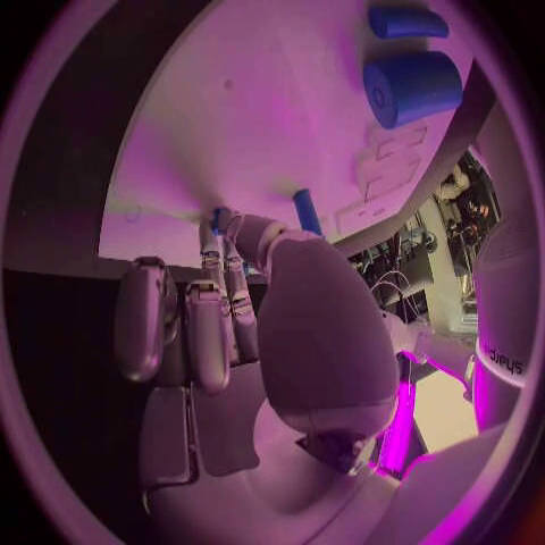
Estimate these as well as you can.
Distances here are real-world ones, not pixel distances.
Input: Determine the distance from point (204,152) to point (292,175). Say it as you would aloud.
Output: seven centimetres
Input: Which of these is closer to the viewer: point (348,130) or point (308,179)?
Output: point (348,130)
Input: Is it point (204,152) or point (185,258) that's closer to the camera?
Output: point (204,152)
Input: I'm trying to tell which is farther from the camera, point (292,175) or point (200,143).
Output: point (292,175)
Input: Say the depth of point (198,132). Say it as you would aloud.
Output: six centimetres
